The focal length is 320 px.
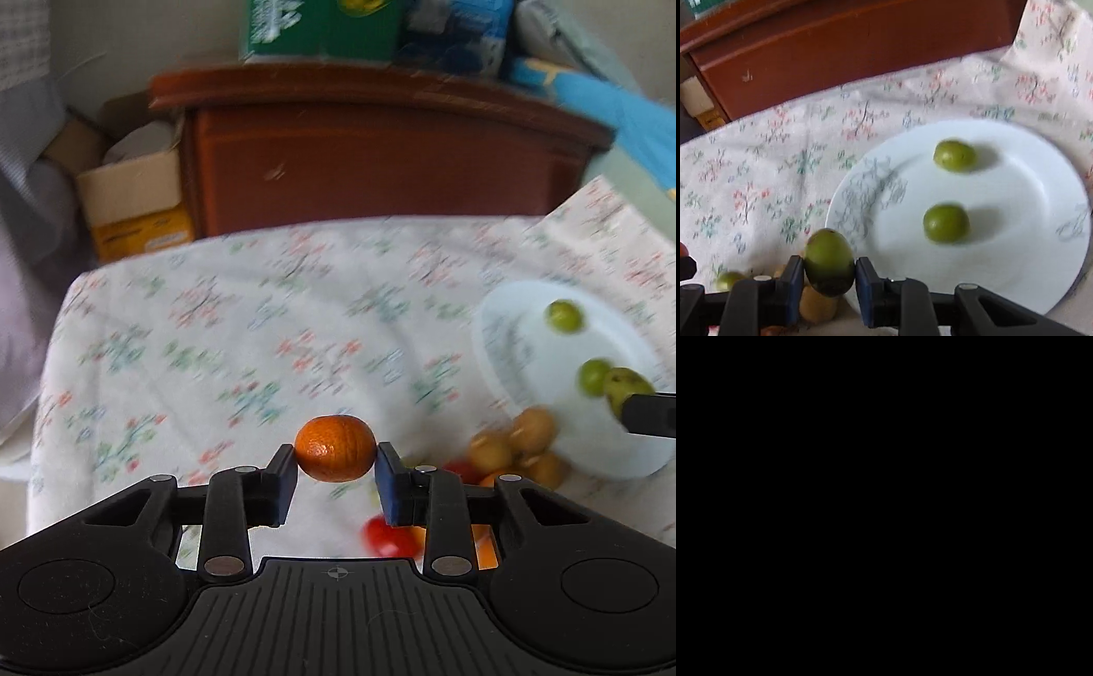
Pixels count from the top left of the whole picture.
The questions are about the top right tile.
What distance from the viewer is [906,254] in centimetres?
23.5

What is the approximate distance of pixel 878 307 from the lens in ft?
0.308

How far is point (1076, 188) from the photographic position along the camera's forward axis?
0.737ft

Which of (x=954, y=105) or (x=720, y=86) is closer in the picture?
(x=954, y=105)

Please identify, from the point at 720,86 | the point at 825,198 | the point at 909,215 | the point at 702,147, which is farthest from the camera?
the point at 702,147

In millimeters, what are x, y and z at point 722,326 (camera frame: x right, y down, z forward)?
(-36, 36, 62)

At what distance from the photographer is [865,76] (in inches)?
15.81

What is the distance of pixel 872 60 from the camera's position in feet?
1.269

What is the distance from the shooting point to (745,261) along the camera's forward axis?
0.874 ft

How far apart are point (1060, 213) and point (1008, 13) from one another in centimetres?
25.0

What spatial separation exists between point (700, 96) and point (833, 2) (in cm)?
35.2

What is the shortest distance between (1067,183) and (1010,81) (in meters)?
0.159

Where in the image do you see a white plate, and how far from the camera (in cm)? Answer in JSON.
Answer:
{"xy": [1030, 278], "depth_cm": 19.4}

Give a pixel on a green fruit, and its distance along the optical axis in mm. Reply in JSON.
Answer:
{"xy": [829, 261], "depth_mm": 136}

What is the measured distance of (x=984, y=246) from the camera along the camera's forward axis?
8.83 inches

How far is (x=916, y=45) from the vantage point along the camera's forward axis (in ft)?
1.233

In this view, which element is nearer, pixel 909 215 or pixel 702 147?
pixel 909 215

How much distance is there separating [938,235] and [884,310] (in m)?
0.132

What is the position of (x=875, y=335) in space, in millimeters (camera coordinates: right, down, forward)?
(-4, 111, 197)
